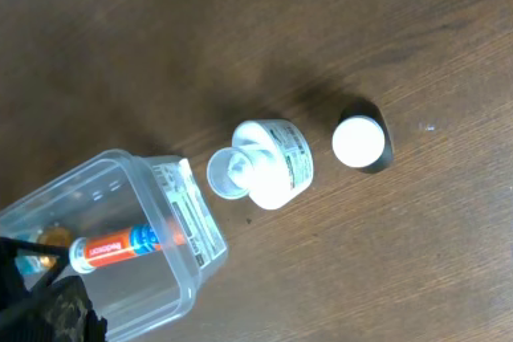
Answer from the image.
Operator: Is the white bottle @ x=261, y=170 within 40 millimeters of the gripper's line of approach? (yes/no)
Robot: No.
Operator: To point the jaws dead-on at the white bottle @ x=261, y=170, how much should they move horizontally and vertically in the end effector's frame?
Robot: Left by 22 millimeters, then down by 58 millimeters.
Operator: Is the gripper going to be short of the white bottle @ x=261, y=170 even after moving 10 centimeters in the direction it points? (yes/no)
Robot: Yes.
